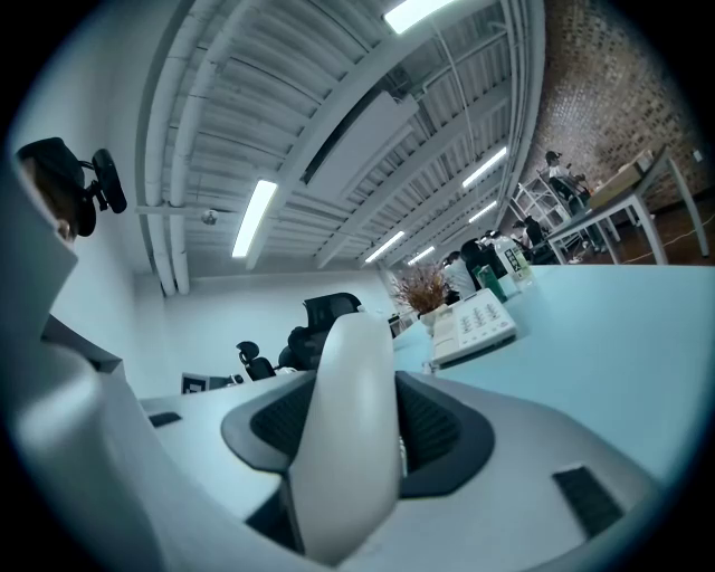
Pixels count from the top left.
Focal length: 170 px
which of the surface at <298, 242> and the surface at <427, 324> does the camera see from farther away the surface at <298, 242>
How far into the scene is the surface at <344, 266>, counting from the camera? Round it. 4.3 m
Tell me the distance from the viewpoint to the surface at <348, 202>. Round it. 2.8 m
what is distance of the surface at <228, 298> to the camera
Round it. 2.3 m
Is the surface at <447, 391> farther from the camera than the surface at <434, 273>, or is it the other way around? the surface at <434, 273>
